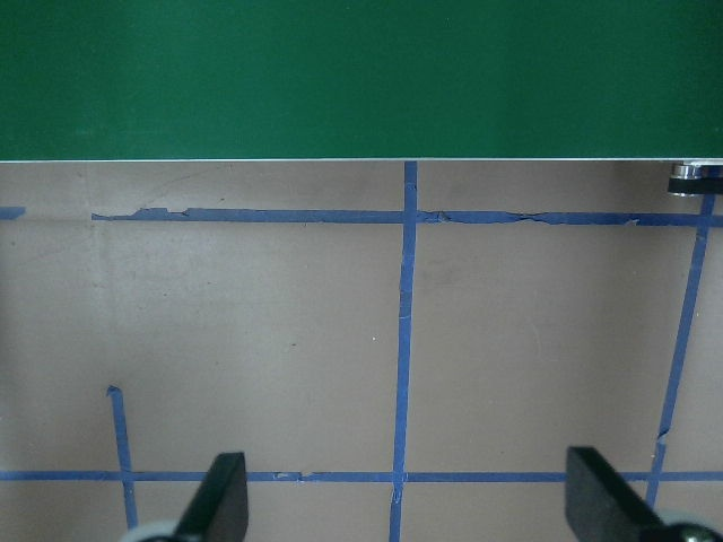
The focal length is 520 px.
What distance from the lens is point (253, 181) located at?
1.329 feet

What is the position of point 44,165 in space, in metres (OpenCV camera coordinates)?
(-0.249, -0.079, 0.400)

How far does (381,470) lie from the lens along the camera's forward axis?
474 millimetres

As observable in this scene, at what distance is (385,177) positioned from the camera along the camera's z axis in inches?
15.99

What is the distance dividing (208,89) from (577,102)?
0.23m

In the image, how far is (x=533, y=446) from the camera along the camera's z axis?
47.0 centimetres

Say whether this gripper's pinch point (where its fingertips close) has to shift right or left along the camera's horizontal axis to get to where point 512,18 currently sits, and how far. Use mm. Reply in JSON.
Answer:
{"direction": "right", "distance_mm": 76}

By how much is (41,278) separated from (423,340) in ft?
1.04

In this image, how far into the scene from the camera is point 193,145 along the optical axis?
328mm

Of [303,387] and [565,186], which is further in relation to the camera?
[303,387]

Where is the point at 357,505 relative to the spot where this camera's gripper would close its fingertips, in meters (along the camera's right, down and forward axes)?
(-0.021, 0.160, 0.323)

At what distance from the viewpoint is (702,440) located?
0.47m

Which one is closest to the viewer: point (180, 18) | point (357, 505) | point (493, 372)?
point (180, 18)

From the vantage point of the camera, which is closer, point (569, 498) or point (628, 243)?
point (569, 498)

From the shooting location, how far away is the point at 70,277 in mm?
423

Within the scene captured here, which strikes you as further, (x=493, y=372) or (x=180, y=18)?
(x=493, y=372)

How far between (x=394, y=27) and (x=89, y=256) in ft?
0.97

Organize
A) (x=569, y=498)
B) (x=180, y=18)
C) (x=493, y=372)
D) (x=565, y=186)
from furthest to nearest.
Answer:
(x=493, y=372) → (x=565, y=186) → (x=180, y=18) → (x=569, y=498)

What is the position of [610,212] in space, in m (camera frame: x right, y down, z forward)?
(0.193, -0.044, 0.416)

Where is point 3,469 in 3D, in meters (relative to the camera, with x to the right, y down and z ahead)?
(-0.329, 0.182, 0.467)

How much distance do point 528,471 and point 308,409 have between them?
0.683ft

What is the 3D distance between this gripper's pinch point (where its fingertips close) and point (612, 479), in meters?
0.06

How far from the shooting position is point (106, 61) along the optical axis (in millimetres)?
318

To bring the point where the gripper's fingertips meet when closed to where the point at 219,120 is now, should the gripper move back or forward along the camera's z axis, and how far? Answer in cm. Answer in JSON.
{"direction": "forward", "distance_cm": 16.5}

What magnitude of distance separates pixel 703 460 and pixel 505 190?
0.32 m

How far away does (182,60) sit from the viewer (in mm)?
317

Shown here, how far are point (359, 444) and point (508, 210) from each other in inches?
9.50
